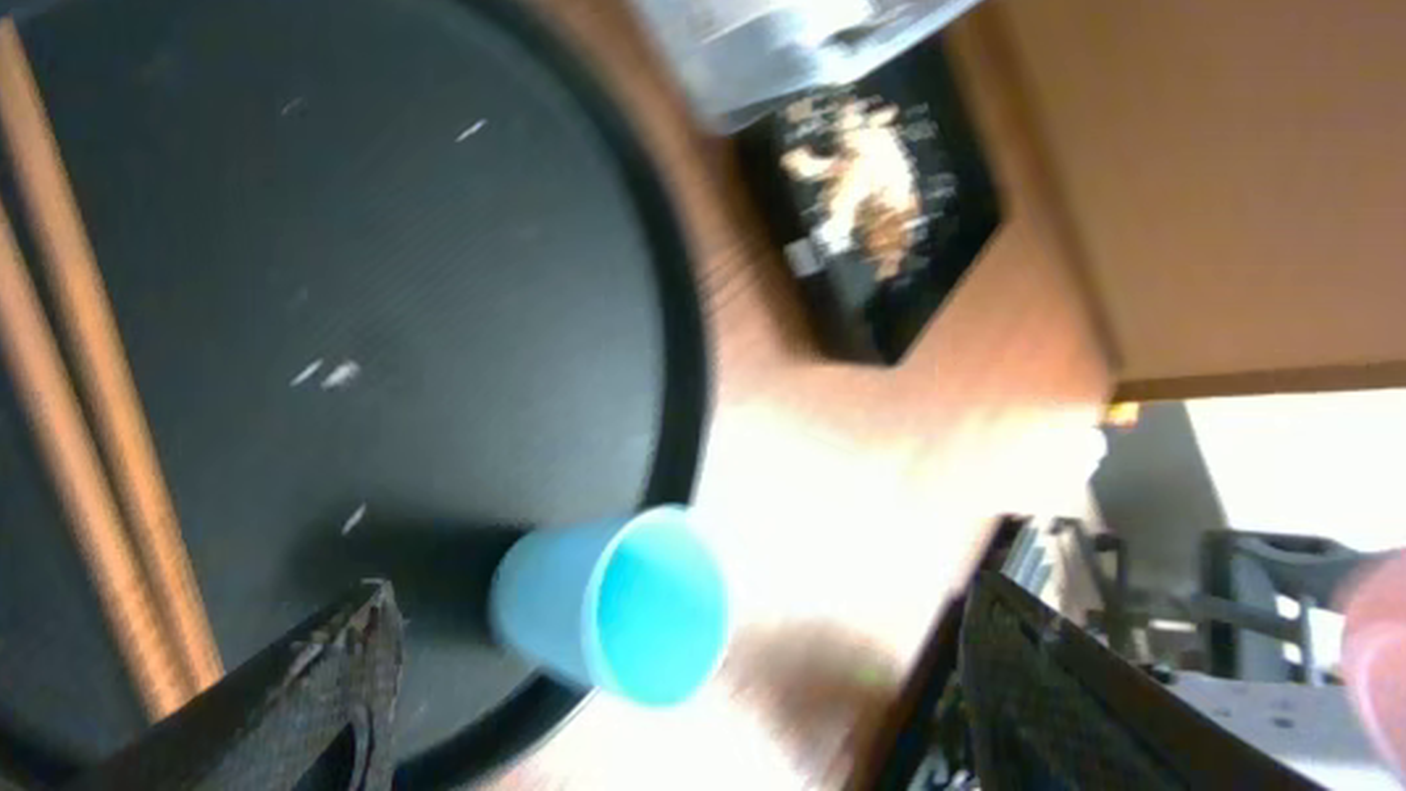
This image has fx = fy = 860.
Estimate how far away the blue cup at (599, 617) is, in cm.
37.2
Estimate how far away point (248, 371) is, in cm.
31.6
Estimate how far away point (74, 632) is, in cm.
26.9
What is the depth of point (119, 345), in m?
0.288
